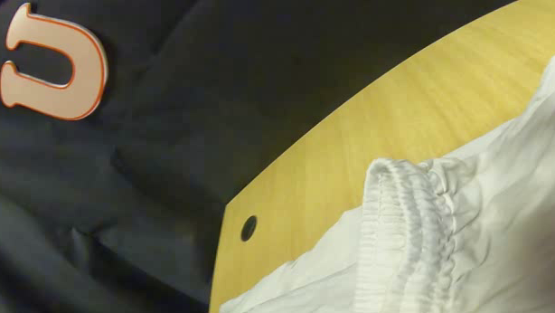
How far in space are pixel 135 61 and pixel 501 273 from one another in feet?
1.732

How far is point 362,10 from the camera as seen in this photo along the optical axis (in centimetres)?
34.9

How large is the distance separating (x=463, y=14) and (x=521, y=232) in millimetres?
391

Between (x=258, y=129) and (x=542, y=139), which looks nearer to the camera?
(x=542, y=139)

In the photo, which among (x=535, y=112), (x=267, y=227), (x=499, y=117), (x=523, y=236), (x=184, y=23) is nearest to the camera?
(x=523, y=236)

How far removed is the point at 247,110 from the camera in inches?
19.41

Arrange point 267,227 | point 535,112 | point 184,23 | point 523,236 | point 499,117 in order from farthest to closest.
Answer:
point 267,227, point 184,23, point 499,117, point 535,112, point 523,236

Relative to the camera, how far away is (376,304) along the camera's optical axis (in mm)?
144

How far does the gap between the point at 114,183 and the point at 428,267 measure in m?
0.641

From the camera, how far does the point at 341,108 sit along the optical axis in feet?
1.625

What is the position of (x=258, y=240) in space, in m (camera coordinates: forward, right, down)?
(0.476, -0.036, 0.160)

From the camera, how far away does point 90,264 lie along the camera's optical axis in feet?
1.927

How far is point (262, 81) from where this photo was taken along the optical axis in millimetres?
447

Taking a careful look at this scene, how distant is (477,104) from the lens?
0.258 metres

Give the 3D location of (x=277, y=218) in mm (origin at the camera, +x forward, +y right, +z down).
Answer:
(460, 0, 113)

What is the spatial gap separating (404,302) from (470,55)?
0.362 m

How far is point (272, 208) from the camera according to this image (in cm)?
49.5

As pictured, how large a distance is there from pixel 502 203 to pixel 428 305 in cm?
9.1

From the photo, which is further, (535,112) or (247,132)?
(247,132)

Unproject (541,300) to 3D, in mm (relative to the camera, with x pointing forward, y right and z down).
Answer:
(81, 131, 75)

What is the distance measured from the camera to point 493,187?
0.529 feet

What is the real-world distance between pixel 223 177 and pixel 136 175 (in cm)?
20.1

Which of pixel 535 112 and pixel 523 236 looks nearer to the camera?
pixel 523 236
